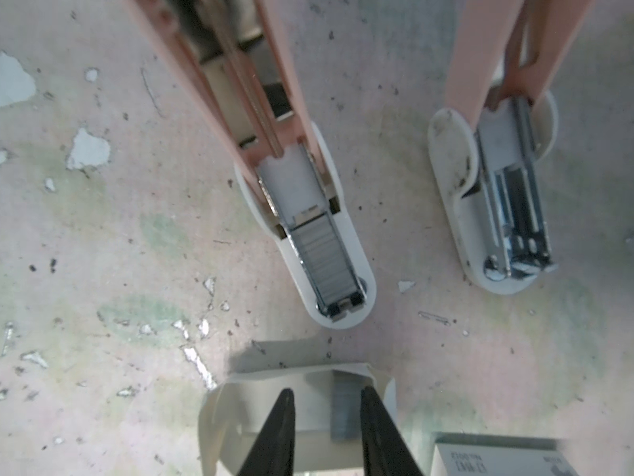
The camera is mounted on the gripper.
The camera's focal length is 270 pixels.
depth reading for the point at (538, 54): 3in
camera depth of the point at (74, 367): 4in
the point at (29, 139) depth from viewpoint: 4in
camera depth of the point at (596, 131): 4in
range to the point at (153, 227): 4in
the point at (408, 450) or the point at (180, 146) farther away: the point at (180, 146)
